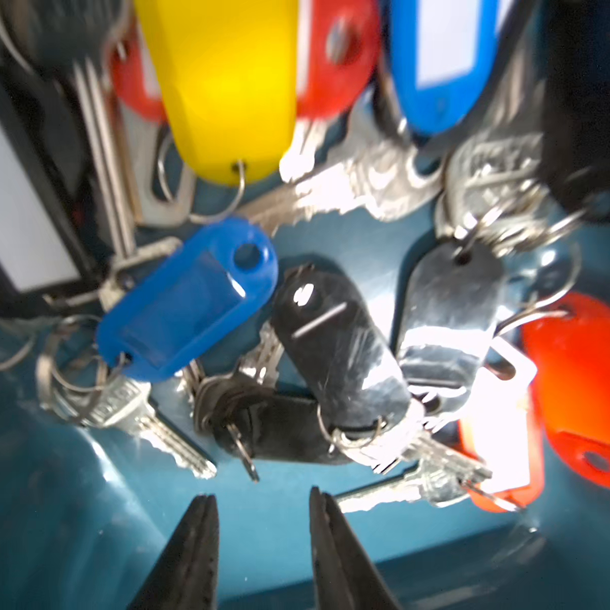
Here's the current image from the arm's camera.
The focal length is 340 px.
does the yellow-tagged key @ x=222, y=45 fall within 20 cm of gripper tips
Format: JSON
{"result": true}
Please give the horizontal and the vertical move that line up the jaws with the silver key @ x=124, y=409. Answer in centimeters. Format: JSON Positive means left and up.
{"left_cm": 3.8, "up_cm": 2.5}
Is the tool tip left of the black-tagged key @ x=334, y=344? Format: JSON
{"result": true}
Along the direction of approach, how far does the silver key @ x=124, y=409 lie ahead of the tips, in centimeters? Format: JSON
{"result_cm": 1.0}
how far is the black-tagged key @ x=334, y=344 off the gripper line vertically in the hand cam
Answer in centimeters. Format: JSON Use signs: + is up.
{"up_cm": 4.4}
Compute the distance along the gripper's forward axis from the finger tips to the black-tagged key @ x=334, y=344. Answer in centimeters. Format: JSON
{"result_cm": 1.0}
